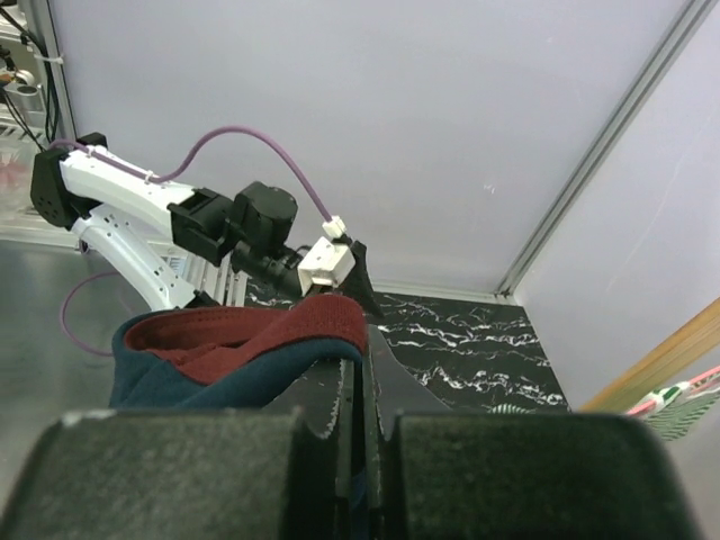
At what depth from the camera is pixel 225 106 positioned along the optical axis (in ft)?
2.60

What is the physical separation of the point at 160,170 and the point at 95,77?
7.56 inches

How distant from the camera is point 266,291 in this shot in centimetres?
96.2

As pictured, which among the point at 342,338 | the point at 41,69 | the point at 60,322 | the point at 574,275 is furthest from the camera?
the point at 574,275

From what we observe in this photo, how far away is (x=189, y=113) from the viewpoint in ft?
2.61

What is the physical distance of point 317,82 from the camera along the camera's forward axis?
30.61 inches

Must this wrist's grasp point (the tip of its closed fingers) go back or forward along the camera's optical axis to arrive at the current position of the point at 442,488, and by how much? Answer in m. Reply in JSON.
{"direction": "back", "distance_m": 0.114}

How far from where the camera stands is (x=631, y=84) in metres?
0.83

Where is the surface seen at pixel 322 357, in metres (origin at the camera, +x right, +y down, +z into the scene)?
(-0.010, 0.020, 0.108)

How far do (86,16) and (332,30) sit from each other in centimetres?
38.0

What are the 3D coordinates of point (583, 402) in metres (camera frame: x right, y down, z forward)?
(0.449, 0.262, 0.898)

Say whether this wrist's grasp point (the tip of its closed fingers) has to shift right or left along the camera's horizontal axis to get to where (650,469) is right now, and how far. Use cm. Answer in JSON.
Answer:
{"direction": "right", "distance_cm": 2.2}

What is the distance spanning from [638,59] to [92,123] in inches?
39.45

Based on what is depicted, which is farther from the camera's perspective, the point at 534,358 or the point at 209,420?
the point at 534,358

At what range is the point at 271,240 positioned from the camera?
511mm

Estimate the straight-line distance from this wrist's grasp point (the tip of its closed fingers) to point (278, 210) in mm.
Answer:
373

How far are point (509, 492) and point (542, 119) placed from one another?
0.96 meters

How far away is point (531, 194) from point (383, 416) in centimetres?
101.7

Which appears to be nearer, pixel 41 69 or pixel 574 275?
pixel 41 69

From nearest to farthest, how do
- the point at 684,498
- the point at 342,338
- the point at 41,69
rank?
the point at 684,498 → the point at 342,338 → the point at 41,69

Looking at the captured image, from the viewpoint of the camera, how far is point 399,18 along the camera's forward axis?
2.346 ft

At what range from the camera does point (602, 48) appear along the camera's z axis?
778 millimetres

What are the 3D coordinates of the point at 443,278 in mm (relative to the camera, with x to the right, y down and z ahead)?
(210, 9, 1167)

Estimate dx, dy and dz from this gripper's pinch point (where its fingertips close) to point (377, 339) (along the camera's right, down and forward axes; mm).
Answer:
(5, -1, -25)

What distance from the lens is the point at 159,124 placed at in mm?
804

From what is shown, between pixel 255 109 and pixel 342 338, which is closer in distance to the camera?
pixel 342 338

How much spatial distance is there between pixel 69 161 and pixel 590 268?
94.9 cm
